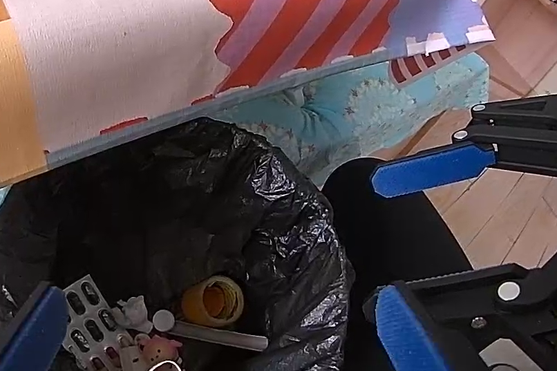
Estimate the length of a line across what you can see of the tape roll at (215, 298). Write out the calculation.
Real size ~ 5.8 cm
Opposite edges: (180, 302), (243, 302)
Size in the image = 243 - 180 = 63 px
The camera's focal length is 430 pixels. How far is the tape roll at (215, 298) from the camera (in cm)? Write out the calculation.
Distance = focal length * real size / size in the image = 430 * 5.8 / 63 = 39.6 cm
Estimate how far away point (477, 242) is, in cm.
118.0
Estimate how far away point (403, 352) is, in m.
0.096
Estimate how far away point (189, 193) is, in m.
0.346
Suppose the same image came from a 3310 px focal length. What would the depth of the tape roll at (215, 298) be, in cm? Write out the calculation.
Distance = focal length * real size / size in the image = 3310 * 5.8 / 63 = 304.7 cm
